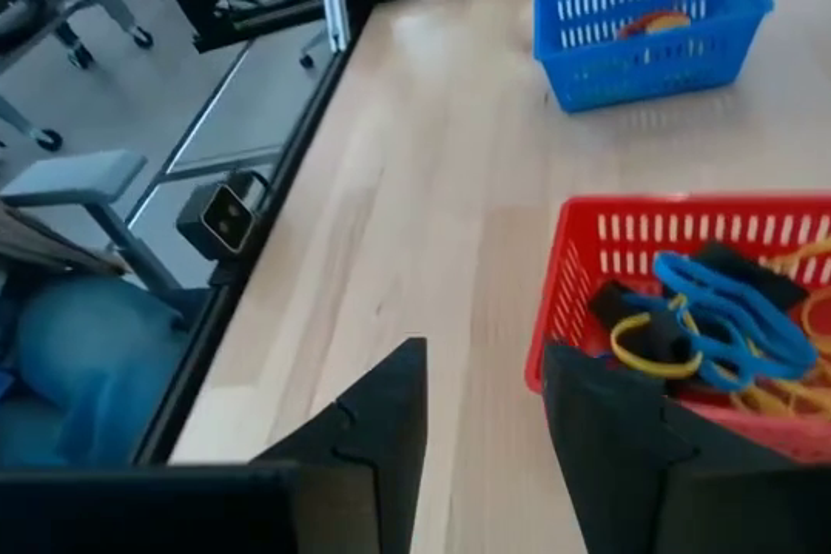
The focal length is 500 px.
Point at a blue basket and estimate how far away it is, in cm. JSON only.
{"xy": [605, 71], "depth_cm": 36.2}
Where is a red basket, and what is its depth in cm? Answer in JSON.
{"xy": [615, 230], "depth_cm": 26.7}
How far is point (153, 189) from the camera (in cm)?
233.6
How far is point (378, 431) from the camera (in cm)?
6.5
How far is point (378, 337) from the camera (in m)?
0.320
